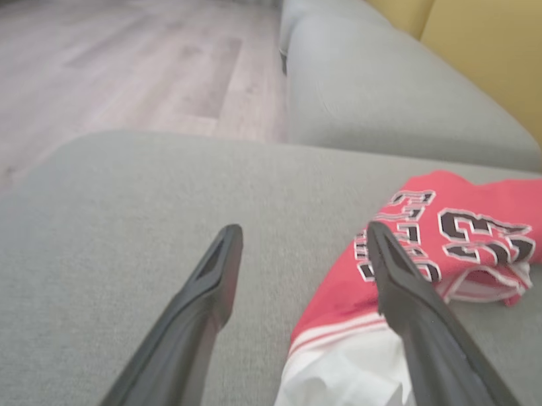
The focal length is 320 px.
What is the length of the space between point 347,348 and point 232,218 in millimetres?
180

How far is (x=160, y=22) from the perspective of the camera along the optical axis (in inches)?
89.35

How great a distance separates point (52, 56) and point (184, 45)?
2.226 ft

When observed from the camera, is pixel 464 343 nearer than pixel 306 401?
Yes

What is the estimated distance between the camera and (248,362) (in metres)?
0.223

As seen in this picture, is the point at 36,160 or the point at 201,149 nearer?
the point at 201,149

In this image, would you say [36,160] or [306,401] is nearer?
[306,401]

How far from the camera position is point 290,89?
1.105 m

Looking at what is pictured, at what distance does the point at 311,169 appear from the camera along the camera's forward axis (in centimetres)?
41.7

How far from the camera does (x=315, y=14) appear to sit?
55.54 inches

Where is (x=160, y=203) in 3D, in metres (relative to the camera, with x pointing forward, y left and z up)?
(0.339, 0.111, -0.001)

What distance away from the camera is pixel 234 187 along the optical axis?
1.212 feet

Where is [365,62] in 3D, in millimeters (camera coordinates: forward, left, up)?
(878, -263, 394)

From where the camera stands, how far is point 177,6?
2.735 meters

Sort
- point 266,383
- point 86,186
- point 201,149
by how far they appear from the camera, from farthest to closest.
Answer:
point 201,149 > point 86,186 > point 266,383

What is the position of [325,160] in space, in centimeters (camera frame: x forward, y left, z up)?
(44.0, -7.6, 5.8)

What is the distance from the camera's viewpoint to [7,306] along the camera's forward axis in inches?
9.72

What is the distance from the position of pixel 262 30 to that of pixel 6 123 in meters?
1.963

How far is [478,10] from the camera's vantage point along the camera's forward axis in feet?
3.479

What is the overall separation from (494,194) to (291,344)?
0.923 ft

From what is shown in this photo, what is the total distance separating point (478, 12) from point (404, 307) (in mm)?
1400

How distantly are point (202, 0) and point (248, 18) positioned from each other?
63.3cm

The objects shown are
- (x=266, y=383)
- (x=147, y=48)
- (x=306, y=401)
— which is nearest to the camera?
(x=306, y=401)
